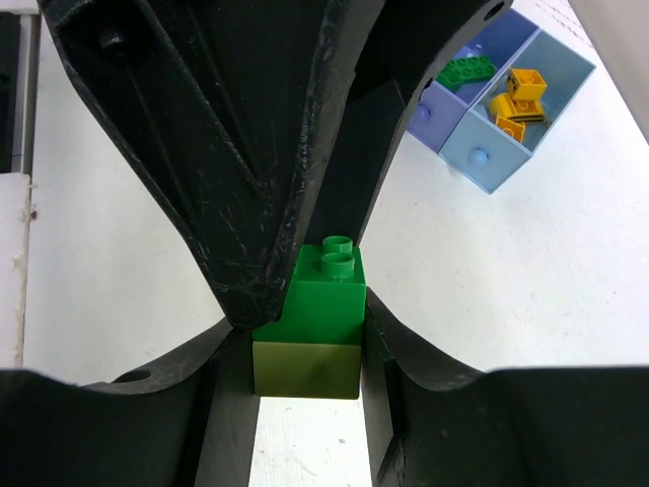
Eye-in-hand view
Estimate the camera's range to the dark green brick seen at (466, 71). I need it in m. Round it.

0.48

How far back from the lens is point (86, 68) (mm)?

77

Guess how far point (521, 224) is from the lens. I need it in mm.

426

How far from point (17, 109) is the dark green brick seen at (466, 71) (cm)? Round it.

49

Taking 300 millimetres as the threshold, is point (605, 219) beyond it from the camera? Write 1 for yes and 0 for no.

1

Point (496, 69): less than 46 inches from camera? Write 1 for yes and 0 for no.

1

